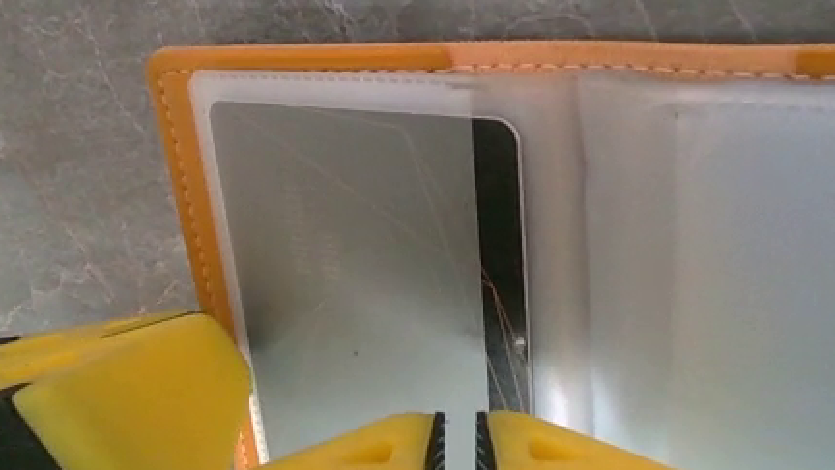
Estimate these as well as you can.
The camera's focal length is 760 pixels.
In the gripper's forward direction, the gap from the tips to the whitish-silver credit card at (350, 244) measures 2.6 cm.
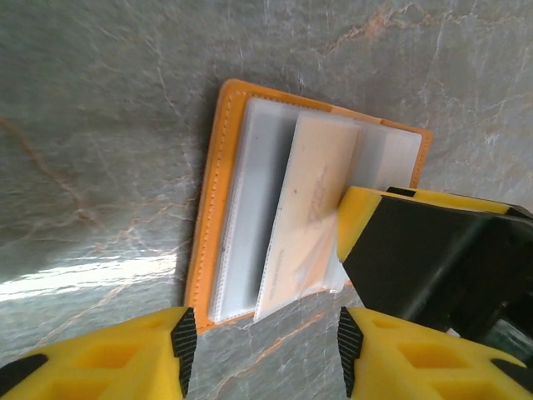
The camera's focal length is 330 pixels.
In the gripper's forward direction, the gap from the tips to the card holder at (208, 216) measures 4.0 cm.
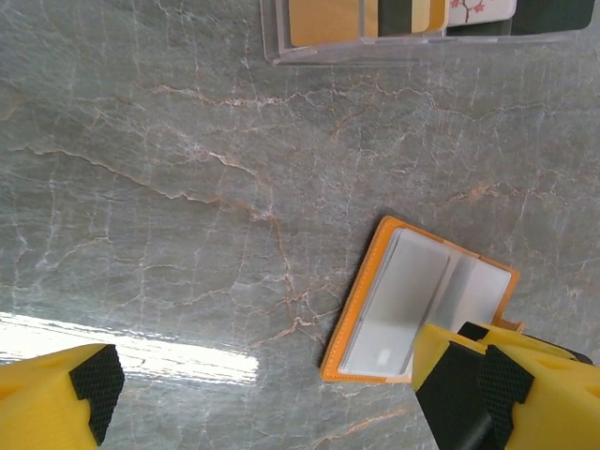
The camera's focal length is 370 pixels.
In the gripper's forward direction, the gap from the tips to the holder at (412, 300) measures 12.2 cm.
